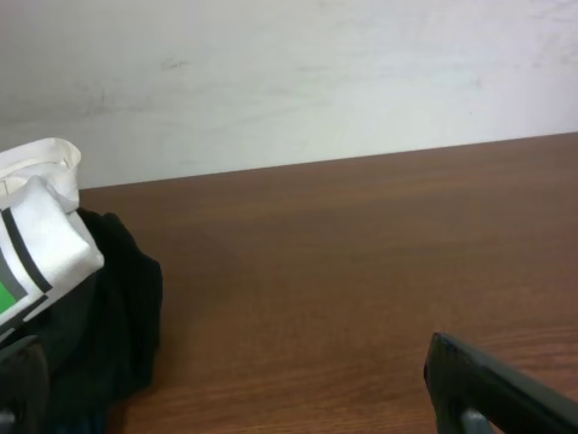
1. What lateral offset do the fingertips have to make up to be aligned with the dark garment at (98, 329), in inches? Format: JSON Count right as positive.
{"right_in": -3.9}
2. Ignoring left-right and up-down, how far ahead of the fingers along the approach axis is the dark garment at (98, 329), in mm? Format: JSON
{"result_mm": 138}
